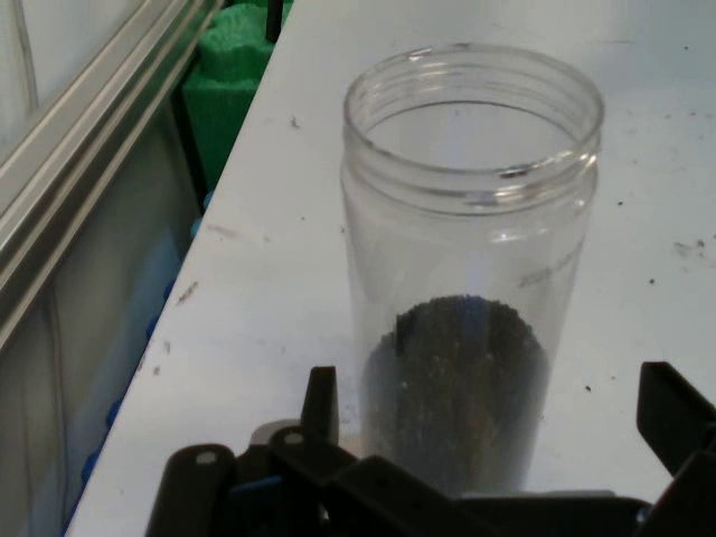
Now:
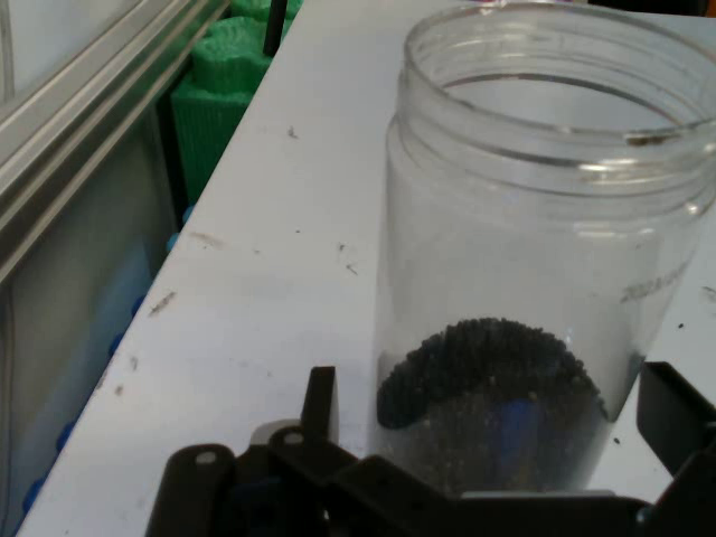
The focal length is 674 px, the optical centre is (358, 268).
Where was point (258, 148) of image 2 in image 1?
[264, 140]
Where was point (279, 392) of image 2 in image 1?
[292, 365]
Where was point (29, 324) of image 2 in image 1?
[72, 313]
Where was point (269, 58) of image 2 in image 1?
[271, 45]
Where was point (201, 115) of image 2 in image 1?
[213, 104]
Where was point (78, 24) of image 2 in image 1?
[90, 28]
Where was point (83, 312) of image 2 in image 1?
[119, 298]
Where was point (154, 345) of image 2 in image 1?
[183, 330]
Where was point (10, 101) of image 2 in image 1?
[35, 112]
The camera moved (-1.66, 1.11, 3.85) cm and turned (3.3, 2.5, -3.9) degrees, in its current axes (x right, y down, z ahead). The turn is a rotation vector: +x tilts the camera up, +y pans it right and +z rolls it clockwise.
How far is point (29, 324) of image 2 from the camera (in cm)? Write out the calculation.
Same point in image 1: (72, 313)
Lens distortion: small
Corrected for the turn = (72, 313) rotated by (-3.3, -2.5, 3.9) degrees = (31, 332)
Parallax in y = 332 − 324 = 8 px, too small to triangulate
Depth by eye ≈ 59.2 cm
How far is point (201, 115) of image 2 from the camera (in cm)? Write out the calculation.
Same point in image 1: (213, 104)
Lens distortion: small
Corrected for the turn = (213, 104) rotated by (-3.3, -2.5, 3.9) degrees = (194, 133)
Parallax in y = 133 − 115 = 18 px
Pixels from centre = 133 − 268 = -135 px
Depth = (focal length × move down − pixels from centre × move ahead) / parallax = (674 × 1.11 − (-135) × 3.85) / 18 = (748.14 − (-519.75)) / 18 = 1267.89 / 18 = 70.4 cm
